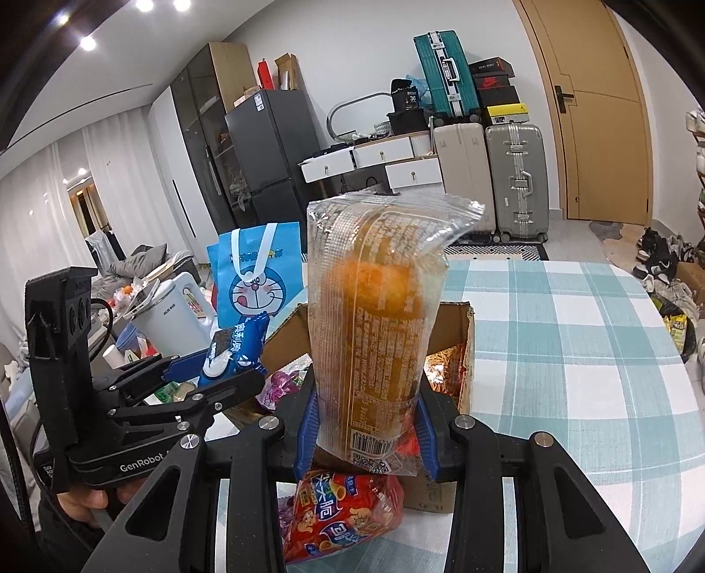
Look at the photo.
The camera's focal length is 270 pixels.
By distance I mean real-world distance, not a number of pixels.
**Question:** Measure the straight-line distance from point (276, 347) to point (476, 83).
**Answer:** about 6.5 feet

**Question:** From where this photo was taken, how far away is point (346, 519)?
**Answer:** about 0.4 feet

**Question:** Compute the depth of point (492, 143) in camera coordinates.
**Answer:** about 4.4 feet

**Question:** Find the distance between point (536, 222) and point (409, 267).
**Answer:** about 6.2 feet

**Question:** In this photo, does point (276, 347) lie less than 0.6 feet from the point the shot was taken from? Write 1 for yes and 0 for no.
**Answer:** 0

